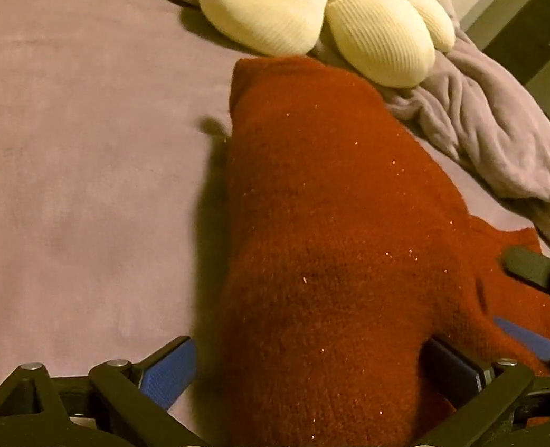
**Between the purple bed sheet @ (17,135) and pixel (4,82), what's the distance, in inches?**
Just about 2.4 inches.

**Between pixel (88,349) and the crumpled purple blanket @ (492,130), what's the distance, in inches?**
Just about 21.1 inches.

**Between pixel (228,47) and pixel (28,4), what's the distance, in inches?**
Just about 8.9 inches.

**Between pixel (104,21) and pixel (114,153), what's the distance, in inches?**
Just about 7.6 inches.

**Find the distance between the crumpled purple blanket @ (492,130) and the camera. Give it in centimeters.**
Roughly 47.9 centimeters from the viewpoint.

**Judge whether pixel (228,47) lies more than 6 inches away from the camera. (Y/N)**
Y

